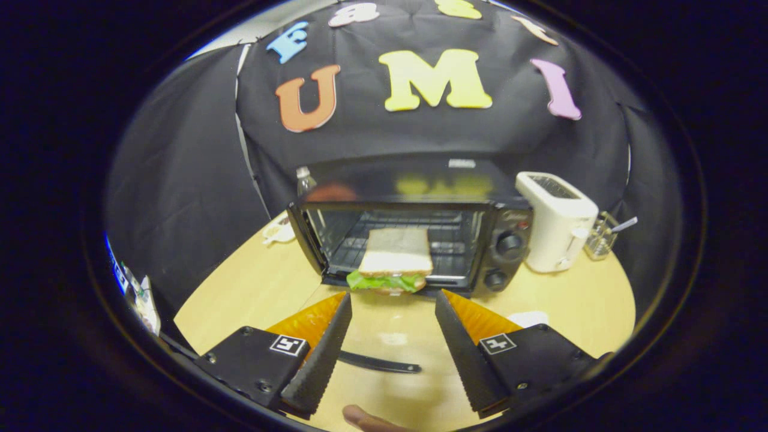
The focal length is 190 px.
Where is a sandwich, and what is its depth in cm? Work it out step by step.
Location: (393, 270)
Endpoints: (361, 261), (431, 261)
Span in pixels = 431 - 361 = 70 px
Actual span ~ 11.0 cm
Distance = focal length * actual span / span in pixels = 190 * 11.0 / 70 = 29.9 cm
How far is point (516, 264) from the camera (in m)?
0.222
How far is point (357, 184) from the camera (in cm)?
30.7
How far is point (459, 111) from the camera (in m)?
0.495
